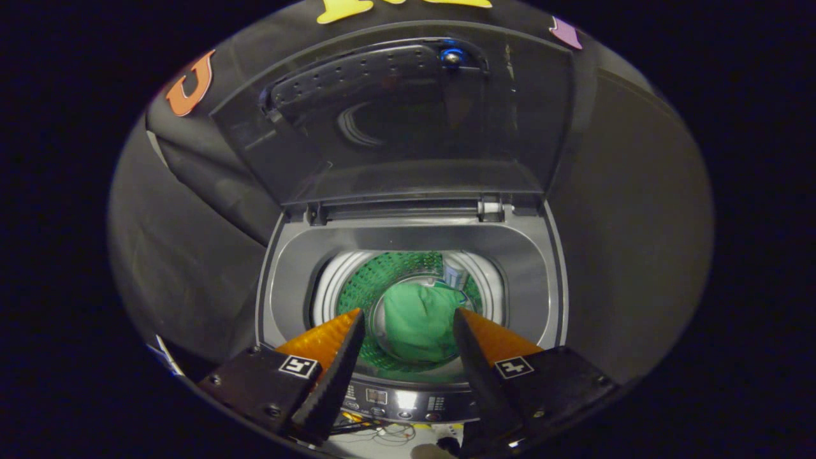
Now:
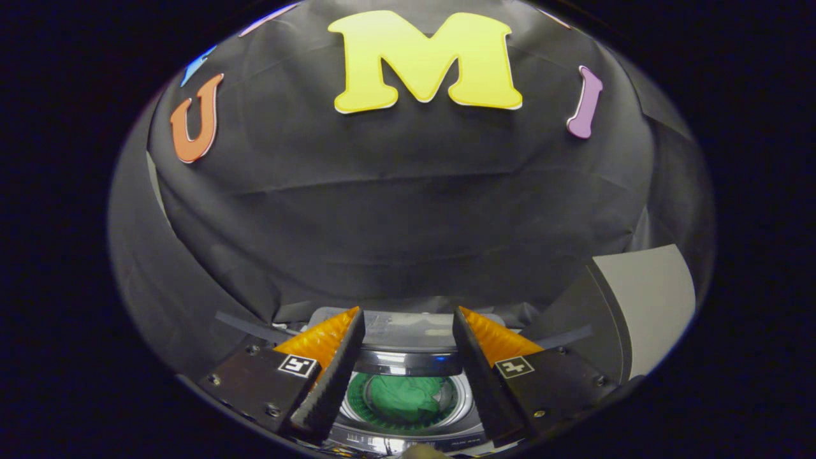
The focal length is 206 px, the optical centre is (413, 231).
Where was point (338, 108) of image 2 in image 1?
[320, 21]
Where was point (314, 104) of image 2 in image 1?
[300, 27]
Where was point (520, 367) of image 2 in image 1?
on the gripper
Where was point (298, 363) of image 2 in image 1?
on the gripper
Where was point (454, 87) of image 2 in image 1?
out of view
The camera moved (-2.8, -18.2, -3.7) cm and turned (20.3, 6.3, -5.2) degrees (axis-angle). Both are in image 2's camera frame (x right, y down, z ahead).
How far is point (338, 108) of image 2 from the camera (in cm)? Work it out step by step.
In image 1: (320, 21)
Lens distortion: too large to triangulate
Estimated depth ≈ 30.3 cm
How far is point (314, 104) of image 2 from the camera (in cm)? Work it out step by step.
In image 1: (300, 27)
Lens distortion: too large to triangulate
Estimated depth ≈ 28.7 cm
